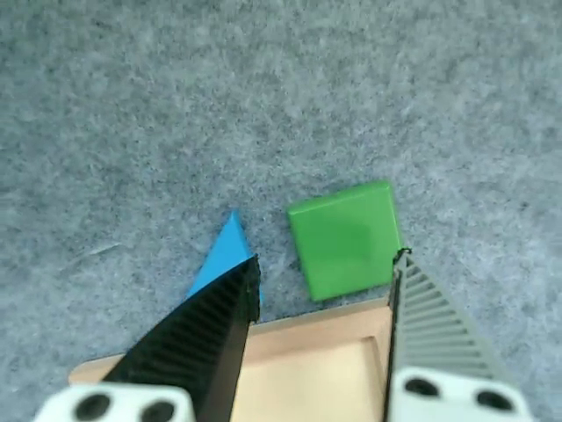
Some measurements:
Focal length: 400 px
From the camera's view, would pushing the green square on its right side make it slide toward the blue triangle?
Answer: yes
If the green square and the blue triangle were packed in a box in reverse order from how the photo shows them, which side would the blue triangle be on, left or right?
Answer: right
